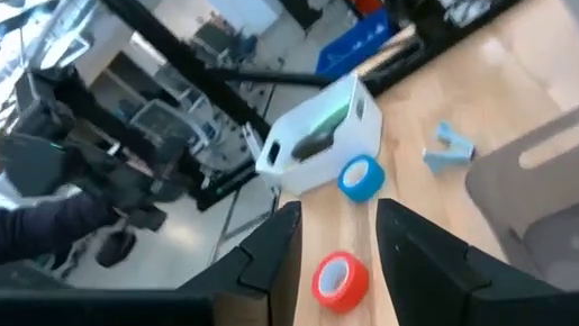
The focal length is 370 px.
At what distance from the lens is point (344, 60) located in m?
2.19

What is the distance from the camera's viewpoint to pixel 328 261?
0.41 meters

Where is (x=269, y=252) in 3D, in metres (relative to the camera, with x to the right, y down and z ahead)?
(-0.004, 0.017, 0.072)

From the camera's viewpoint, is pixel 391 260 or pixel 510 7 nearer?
pixel 391 260

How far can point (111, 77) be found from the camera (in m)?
4.19

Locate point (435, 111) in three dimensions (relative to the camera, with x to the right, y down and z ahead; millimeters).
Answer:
(202, -71, 491)

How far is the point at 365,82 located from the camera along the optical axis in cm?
62.9

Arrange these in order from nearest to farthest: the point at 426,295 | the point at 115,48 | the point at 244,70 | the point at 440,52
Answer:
1. the point at 426,295
2. the point at 440,52
3. the point at 244,70
4. the point at 115,48

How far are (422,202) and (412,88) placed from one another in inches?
9.57

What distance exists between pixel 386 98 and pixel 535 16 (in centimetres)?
23.8

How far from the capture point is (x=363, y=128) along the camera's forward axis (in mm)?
515

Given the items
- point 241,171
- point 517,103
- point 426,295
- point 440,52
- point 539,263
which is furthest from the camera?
point 241,171

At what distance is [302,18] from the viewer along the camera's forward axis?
4659mm

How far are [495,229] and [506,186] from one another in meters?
0.04

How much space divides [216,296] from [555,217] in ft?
1.11

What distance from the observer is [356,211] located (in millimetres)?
477

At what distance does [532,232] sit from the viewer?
294 millimetres

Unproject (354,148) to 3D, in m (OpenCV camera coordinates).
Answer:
(0.093, -0.020, 0.512)

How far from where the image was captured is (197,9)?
4.95 meters

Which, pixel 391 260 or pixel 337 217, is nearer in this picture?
pixel 391 260

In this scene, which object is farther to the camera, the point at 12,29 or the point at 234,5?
the point at 234,5

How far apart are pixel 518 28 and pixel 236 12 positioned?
16.396ft

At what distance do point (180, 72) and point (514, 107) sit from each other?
0.52 meters
